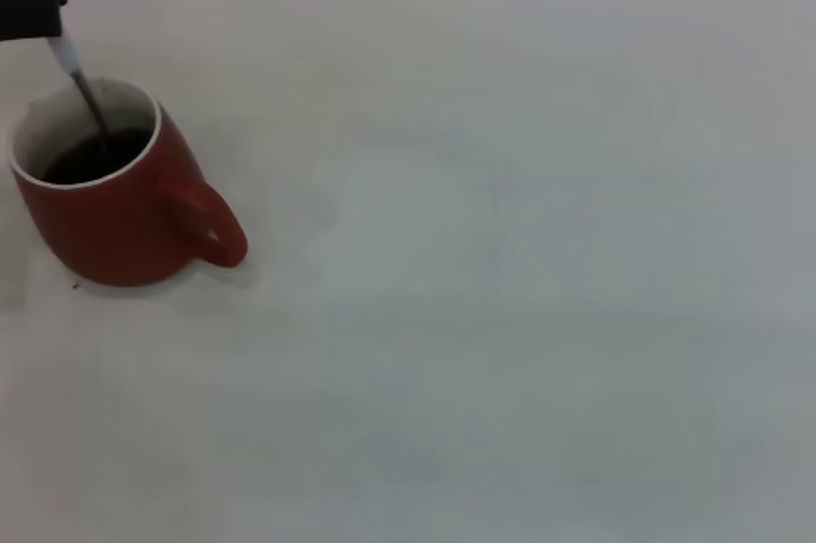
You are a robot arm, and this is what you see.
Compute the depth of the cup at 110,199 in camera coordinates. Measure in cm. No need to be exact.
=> Estimated at 51 centimeters.
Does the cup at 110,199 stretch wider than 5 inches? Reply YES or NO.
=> NO.
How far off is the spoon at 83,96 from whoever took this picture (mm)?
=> It's roughly 550 millimeters from the lens.
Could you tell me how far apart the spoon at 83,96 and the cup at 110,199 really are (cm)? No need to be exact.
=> It comes to 8 centimeters.
